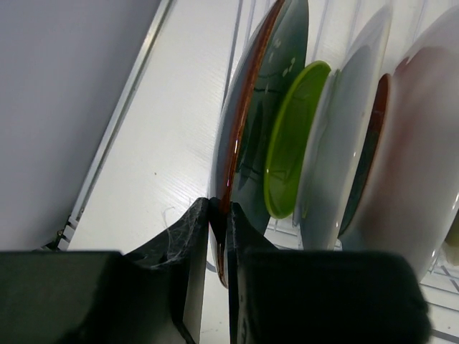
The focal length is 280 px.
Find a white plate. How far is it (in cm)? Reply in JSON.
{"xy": [338, 130], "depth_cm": 14.2}
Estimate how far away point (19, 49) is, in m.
0.265
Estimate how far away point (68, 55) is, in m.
0.314
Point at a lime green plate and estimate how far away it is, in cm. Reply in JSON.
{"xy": [281, 180], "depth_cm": 24.3}
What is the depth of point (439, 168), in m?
0.122
